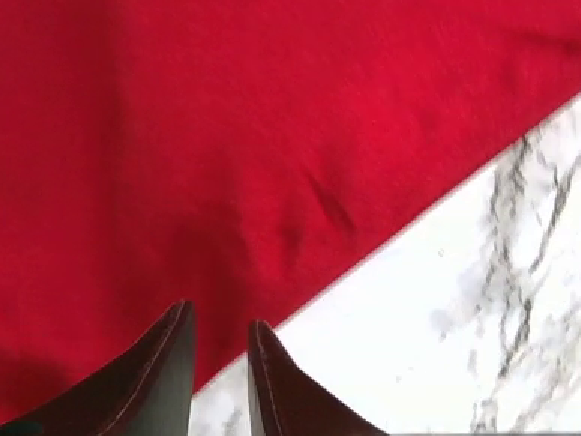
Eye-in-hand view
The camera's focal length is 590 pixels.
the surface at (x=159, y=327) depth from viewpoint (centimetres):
13
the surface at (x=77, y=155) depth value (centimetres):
15
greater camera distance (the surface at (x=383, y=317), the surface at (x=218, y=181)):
surface at (x=383, y=317)
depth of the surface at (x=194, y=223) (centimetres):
16
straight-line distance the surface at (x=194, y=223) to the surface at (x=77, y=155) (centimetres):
4
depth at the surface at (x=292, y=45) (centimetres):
16
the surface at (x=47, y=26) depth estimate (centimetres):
14
